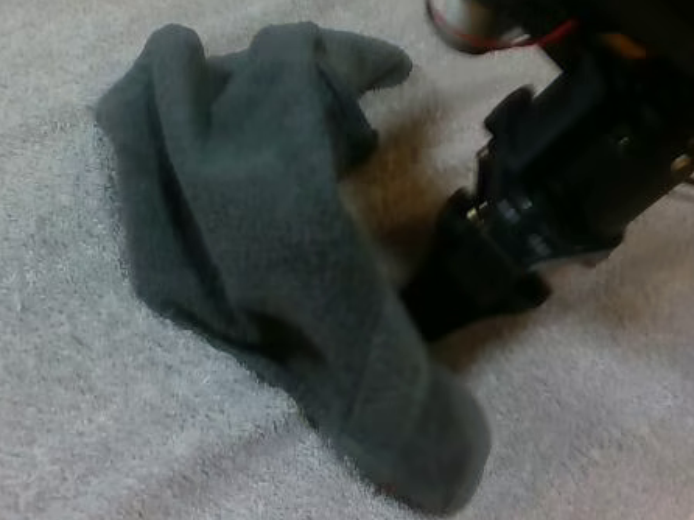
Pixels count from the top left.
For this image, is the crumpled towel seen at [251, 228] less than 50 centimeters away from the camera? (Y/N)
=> Y.
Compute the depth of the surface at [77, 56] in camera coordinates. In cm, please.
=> 44.0 centimeters.
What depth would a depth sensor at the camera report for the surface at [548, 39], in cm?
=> 31.7 centimeters.
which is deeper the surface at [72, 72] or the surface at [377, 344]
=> The surface at [72, 72].
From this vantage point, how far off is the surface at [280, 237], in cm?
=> 32.6 centimeters.
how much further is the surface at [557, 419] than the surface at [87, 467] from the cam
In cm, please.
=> 6.0 centimeters.
